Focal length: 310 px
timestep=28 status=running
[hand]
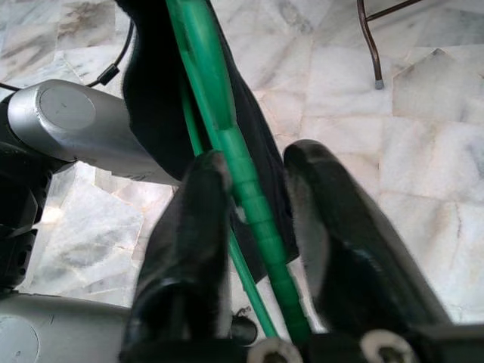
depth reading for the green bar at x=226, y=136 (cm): 9.2
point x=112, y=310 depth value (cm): 30.3
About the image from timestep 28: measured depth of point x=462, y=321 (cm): 70.3
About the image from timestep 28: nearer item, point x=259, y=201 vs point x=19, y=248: point x=259, y=201
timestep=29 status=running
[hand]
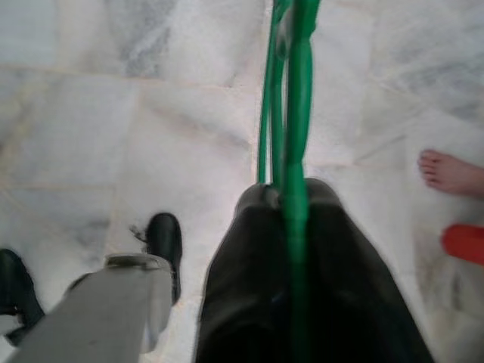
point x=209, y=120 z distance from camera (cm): 65.7
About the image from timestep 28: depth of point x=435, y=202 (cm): 84.9
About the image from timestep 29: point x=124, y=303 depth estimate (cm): 24.8
